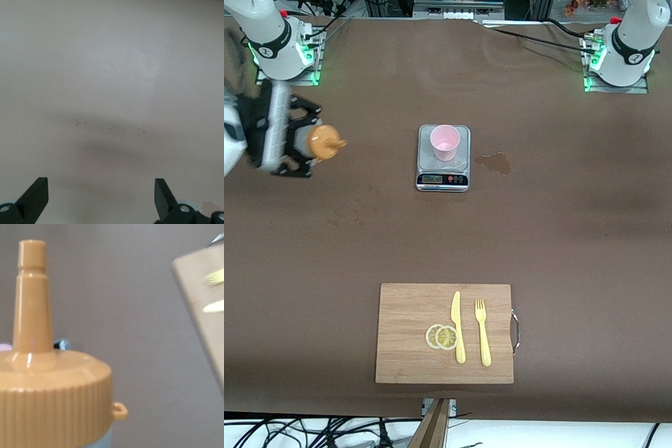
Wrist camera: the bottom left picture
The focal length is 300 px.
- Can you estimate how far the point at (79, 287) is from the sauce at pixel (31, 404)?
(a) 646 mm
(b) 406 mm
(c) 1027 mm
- a
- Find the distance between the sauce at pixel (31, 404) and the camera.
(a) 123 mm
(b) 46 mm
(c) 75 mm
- c
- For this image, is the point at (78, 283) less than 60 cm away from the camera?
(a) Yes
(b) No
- b
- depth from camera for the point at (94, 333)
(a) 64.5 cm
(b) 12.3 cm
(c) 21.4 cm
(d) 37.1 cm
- a
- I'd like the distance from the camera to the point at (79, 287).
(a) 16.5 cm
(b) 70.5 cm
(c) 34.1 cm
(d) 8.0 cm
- b
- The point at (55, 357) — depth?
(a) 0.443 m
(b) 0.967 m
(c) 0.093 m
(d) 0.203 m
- c
